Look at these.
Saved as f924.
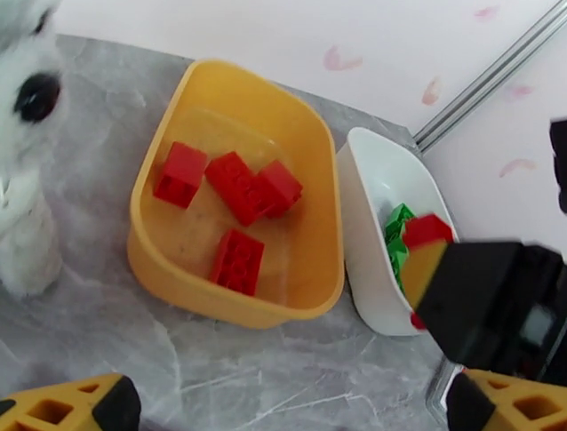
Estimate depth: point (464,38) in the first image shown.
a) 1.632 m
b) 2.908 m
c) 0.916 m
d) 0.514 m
d)
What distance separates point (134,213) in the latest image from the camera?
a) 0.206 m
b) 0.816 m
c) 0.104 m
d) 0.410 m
a)
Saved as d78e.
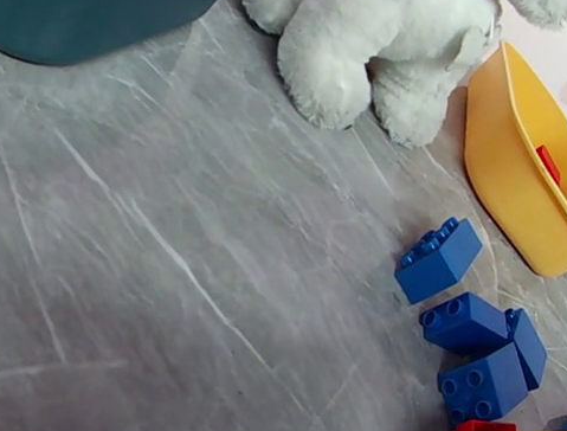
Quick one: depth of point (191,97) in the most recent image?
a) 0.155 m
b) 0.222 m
b)
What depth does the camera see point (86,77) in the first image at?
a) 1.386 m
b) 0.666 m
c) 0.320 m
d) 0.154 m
c)
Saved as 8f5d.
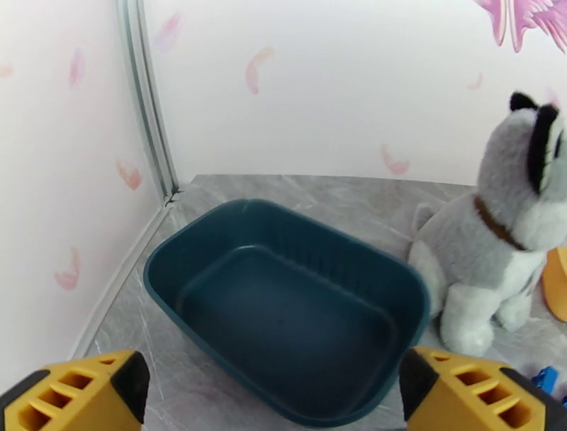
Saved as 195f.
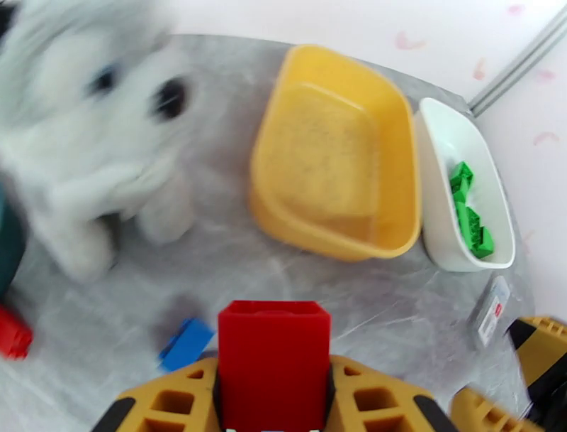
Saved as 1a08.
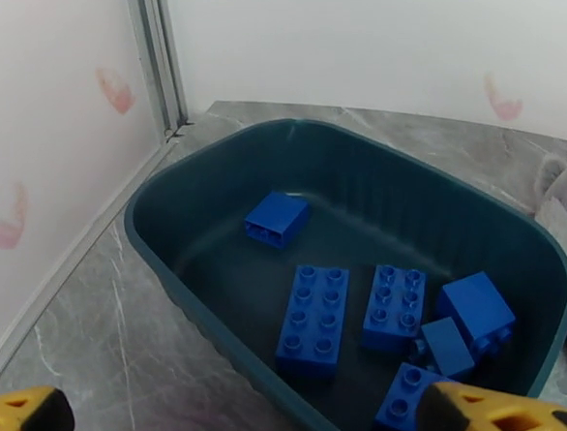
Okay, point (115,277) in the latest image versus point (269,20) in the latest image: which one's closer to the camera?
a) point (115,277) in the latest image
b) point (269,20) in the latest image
a)
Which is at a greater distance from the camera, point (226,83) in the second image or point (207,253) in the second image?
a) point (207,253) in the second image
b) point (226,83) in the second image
b)
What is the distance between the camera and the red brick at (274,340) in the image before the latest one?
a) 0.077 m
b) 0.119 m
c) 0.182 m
a)
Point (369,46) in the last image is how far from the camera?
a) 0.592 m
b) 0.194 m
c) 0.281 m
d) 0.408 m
d)
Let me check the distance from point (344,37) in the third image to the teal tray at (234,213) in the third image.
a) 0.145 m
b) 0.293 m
b)
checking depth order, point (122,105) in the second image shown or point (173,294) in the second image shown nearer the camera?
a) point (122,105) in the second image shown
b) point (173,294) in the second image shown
b)
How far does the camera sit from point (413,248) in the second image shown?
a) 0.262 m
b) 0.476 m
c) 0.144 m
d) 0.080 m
a)
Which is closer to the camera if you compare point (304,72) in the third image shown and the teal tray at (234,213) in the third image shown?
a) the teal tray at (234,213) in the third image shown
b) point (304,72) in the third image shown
a)
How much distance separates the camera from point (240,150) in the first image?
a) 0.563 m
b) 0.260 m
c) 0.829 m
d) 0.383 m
d)
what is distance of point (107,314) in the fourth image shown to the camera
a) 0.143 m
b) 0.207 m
b)
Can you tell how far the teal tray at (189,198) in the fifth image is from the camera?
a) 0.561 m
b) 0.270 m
b)
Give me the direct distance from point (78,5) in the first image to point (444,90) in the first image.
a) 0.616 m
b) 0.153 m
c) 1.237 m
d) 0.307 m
a)
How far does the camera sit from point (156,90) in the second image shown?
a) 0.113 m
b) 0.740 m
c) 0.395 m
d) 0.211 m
d)
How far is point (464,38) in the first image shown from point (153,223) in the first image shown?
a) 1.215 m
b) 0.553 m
b)
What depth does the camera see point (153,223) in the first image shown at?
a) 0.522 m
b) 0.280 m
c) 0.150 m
b)
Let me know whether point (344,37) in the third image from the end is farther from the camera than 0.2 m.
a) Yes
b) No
a)
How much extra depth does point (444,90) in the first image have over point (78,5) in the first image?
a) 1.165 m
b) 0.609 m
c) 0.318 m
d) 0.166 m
c)
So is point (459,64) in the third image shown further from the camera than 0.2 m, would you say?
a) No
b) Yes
b)
